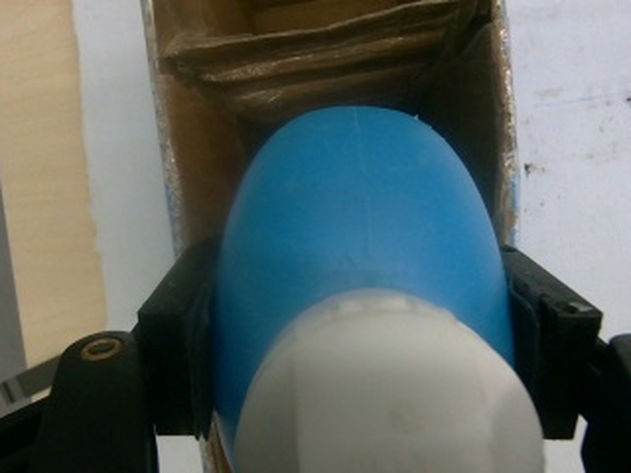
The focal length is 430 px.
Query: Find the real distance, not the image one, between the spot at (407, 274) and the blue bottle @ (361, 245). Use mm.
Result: 9 mm
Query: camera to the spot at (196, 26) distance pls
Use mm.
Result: 160 mm
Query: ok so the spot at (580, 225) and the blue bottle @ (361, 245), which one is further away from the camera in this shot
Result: The spot at (580, 225)
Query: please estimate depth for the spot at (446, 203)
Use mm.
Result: 85 mm
